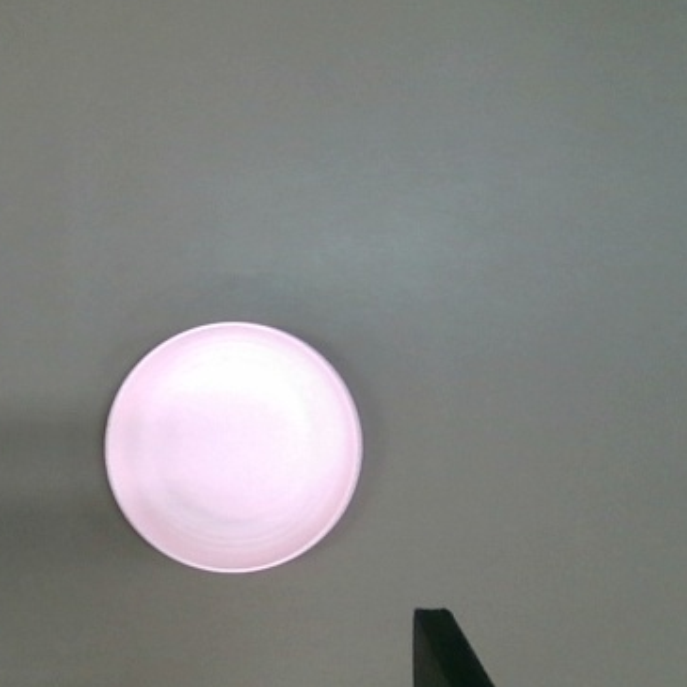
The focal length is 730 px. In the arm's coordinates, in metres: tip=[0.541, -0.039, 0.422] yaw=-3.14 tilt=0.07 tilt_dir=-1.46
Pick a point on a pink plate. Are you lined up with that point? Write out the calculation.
Pink plate: pixel (232, 435)
Spot straight below the gripper: (233, 408)
Error right in the image ≈ -0.001 m
Error up in the image ≈ -0.022 m
Image right, in the arm's axes = (cos(yaw), sin(yaw)) = (cos(-3.14), sin(-3.14)) = (-1.000, -0.002)
Image up, in the arm's axes = (-sin(yaw), cos(yaw)) = (0.002, -1.000)
Move = error right × image right + error up × image up = -0.001 × (-1.000, -0.002) + (-0.022) × (0.002, -1.000) = (0.001, 0.022) m
New position = tip + move = (0.541, -0.039) + (0.001, 0.022) = (0.542, -0.017) m
Length of the move = √(0.001² + 0.022²) = 0.022 m
Lined up (within 0.02 m)? 0.022 ≥ 0.02, so no
